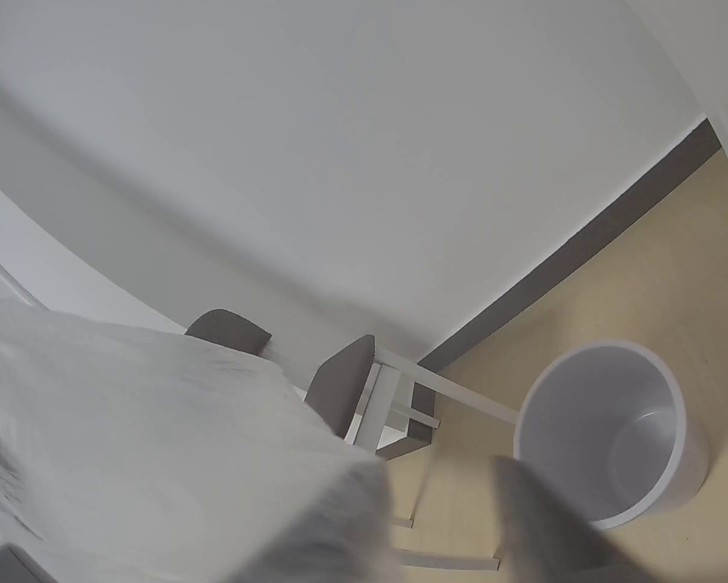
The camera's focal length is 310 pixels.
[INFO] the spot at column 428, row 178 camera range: 0.671 meters
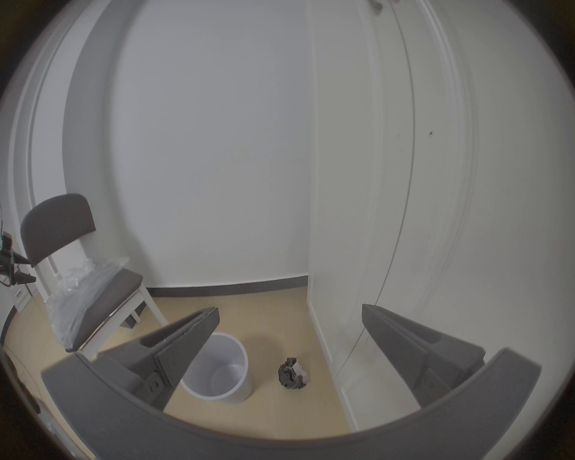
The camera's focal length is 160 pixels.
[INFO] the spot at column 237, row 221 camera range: 0.738 meters
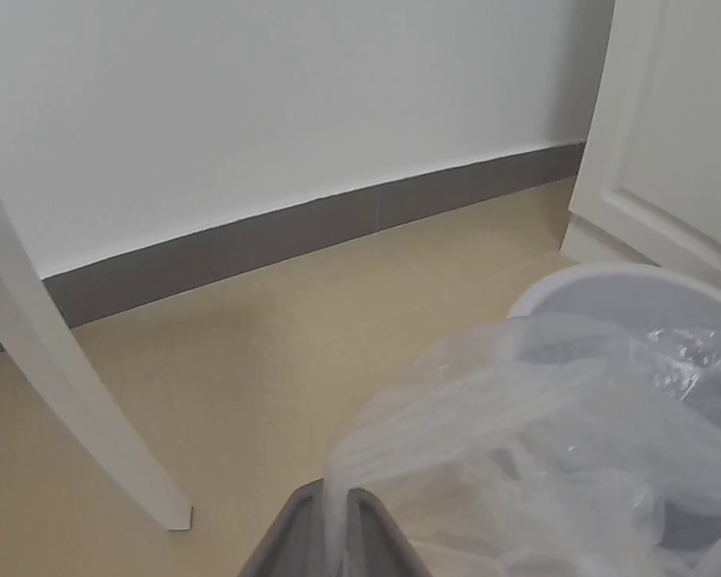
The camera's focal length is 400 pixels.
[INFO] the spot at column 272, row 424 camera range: 0.415 meters
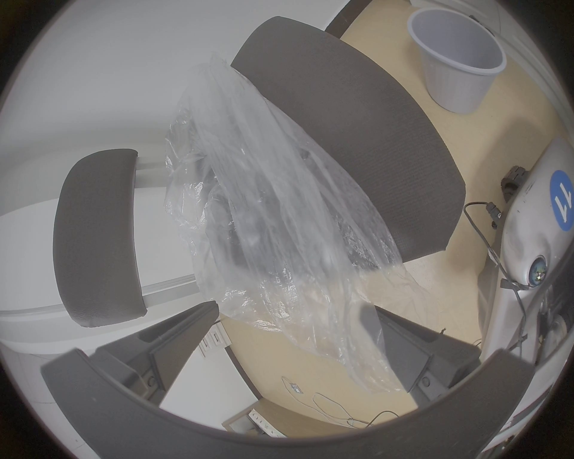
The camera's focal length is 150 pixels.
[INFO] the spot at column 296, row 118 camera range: 0.122 meters
